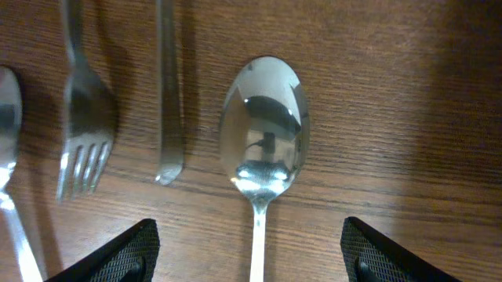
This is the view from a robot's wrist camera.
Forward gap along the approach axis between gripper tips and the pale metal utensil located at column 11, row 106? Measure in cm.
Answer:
about 5.5 cm
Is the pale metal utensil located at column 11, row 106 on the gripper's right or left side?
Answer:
left
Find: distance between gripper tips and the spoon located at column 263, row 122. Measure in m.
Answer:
about 0.048 m
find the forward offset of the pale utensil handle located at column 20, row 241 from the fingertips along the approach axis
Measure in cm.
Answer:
about 3.8 cm
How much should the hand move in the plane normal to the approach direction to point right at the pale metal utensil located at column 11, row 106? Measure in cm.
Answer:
12.4 cm left, 3.1 cm up
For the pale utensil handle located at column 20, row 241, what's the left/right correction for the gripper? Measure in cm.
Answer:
13.8 cm left
